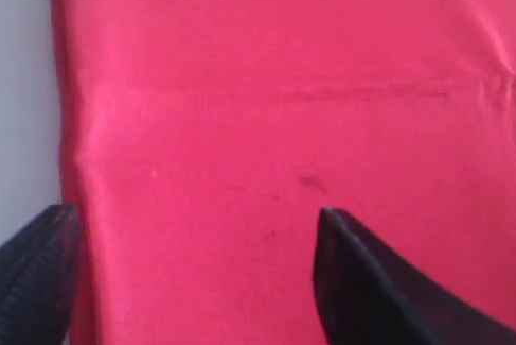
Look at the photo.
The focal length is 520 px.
If I want the jaws centered on the red cloth @ x=215, y=96 vertically in the wrist view, how far up or down do I go?
Answer: 0.2 cm up
How far does the hand need to go straight ahead to be even with the red cloth @ x=215, y=96?
Answer: 9.5 cm
